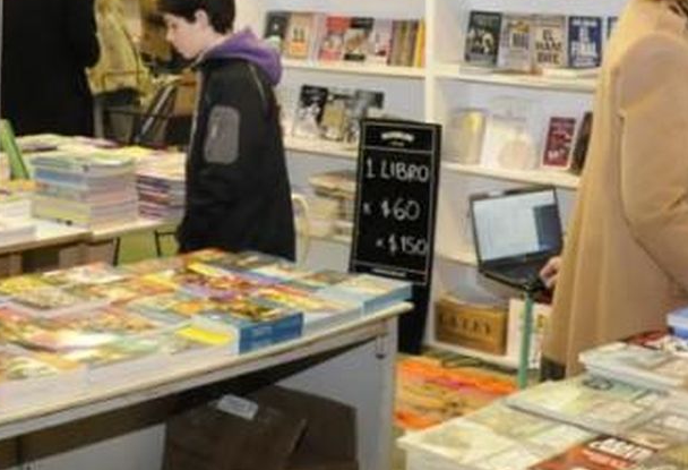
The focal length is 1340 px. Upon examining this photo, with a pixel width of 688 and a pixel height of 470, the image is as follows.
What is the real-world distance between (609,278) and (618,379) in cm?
50

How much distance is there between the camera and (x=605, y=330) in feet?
8.87

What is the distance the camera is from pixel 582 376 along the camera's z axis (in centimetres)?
228

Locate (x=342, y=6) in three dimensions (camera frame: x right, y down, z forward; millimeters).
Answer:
(-6, -1052, 6146)

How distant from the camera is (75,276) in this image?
127 inches

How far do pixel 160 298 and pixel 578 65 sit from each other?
2.83m

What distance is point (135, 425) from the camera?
3.58 meters

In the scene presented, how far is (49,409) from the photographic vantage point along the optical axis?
2.46 meters

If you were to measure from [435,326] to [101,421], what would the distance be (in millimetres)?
2447

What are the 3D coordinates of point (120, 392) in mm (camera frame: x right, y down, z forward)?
(-428, 301, 2573)

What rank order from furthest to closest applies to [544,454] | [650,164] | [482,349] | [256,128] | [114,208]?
1. [482,349]
2. [114,208]
3. [256,128]
4. [650,164]
5. [544,454]

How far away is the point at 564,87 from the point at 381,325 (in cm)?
231

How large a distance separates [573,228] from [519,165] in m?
2.74

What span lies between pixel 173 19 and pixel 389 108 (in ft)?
8.61

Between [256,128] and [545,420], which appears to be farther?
[256,128]

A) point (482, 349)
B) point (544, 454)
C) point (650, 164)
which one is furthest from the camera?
point (482, 349)

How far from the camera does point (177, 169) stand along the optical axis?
436 cm

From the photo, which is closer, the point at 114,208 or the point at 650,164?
the point at 650,164

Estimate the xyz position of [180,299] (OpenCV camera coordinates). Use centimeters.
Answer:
(-37, 14, 301)

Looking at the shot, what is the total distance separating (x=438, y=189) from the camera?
5.56 meters

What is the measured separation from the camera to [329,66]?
598 centimetres

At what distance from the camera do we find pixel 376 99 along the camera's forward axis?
6011 millimetres

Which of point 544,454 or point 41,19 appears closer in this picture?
point 544,454
